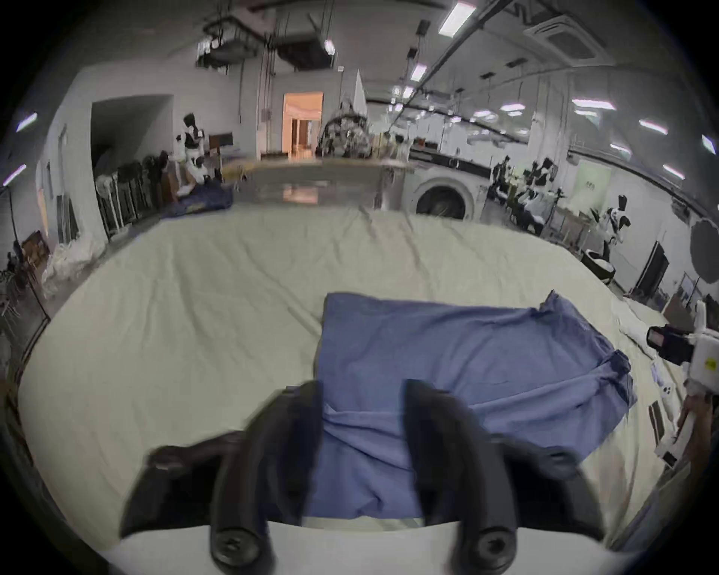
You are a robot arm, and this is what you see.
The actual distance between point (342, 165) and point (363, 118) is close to 0.418 m.
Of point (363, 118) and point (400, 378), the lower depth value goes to point (400, 378).
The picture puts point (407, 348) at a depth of 0.285 m.
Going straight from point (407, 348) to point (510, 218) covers 4.922 m.
